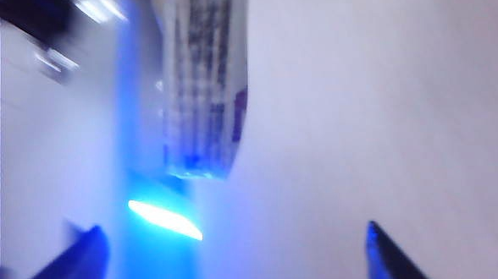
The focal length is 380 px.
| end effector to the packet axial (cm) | 5 |
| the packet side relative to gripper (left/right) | left |
